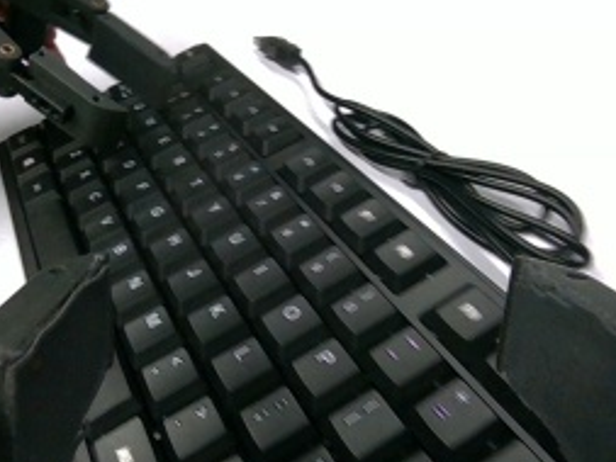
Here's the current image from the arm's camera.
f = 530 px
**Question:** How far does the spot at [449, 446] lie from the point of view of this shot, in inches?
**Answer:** 4.9

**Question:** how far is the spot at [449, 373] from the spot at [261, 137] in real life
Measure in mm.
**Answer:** 122

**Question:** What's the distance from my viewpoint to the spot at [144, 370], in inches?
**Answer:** 6.0

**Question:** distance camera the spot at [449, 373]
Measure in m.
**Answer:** 0.141

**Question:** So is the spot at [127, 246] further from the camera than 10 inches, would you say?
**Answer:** no

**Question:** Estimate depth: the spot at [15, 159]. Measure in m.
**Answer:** 0.246

